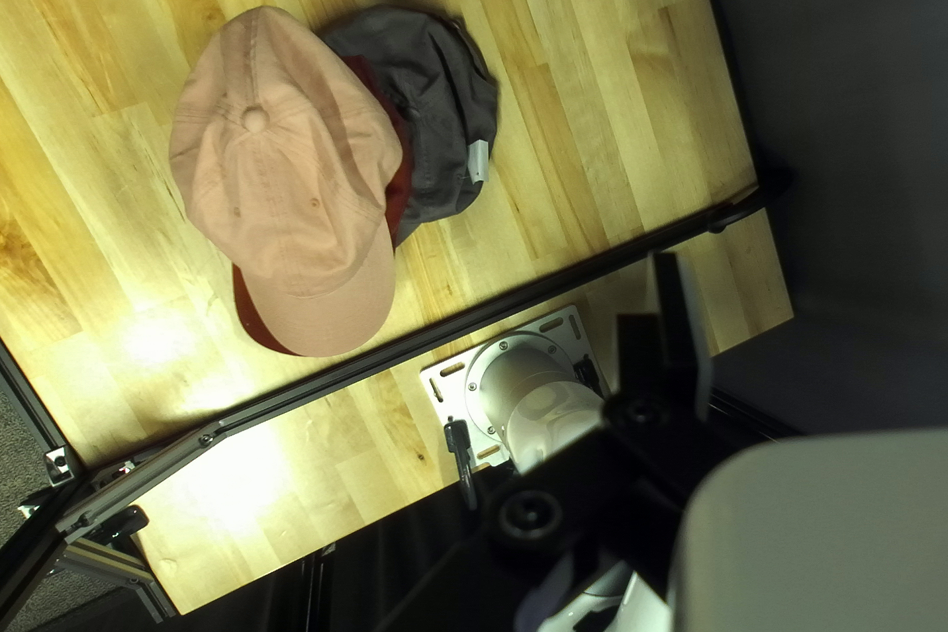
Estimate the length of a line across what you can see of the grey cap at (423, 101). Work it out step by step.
True size ≈ 18.7 cm
Opposite edges: (388, 5), (463, 209)
Size in the image = √((463 − 388)² + (209 − 5)²) = 217 px
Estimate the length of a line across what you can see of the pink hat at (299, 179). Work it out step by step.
True size ≈ 16.6 cm
Opposite edges: (212, 241), (387, 117)
Size in the image = √((387 − 212)² + (241 − 117)²) = 214 px
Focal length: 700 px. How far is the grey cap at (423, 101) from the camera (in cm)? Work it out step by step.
Depth = focal length × true size / size in the image = 700 × 18.7 / 217 = 60.3 cm
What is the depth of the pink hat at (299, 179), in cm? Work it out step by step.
Depth = focal length × true size / size in the image = 700 × 16.6 / 214 = 54.3 cm
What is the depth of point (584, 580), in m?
0.10
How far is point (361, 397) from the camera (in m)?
0.71
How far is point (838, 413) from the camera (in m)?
0.87
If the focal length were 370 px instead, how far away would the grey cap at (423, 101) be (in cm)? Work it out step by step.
Depth = focal length × true size / size in the image = 370 × 18.7 / 217 = 31.9 cm
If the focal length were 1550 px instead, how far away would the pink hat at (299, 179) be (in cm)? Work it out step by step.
Depth = focal length × true size / size in the image = 1550 × 16.6 / 214 = 120.2 cm
